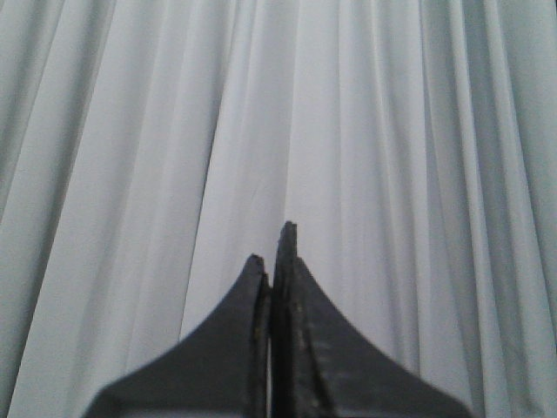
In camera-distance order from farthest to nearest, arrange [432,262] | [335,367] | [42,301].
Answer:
[42,301]
[432,262]
[335,367]

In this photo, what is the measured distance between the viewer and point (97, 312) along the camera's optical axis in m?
0.830

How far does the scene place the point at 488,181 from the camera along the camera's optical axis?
84.7 cm

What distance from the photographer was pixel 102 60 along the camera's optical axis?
0.923 metres

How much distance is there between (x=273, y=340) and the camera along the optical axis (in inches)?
4.39

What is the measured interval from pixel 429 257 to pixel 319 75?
428 millimetres

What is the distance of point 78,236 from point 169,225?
185 millimetres

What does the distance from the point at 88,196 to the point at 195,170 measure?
0.732ft

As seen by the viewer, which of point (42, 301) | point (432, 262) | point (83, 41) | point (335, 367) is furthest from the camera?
point (83, 41)

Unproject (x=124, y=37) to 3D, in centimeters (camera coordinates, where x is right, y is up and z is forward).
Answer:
(-33.7, 33.3, 93.7)

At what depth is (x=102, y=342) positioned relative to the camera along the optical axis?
31.88 inches

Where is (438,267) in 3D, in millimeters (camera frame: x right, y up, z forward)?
(289, -142, 781)

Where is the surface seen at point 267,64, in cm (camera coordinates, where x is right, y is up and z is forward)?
(-2.5, 27.2, 92.6)

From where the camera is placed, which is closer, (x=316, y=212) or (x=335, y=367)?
(x=335, y=367)

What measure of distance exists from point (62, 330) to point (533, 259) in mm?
886

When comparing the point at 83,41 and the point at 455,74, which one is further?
the point at 83,41

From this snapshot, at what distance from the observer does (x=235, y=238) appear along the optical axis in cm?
84.5

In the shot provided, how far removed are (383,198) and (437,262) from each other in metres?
0.155

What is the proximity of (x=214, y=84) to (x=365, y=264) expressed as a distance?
0.500m

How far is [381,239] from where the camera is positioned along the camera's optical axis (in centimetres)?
82.2

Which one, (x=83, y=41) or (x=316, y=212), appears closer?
(x=316, y=212)

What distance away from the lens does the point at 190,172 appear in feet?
2.878

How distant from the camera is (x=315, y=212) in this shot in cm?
83.5
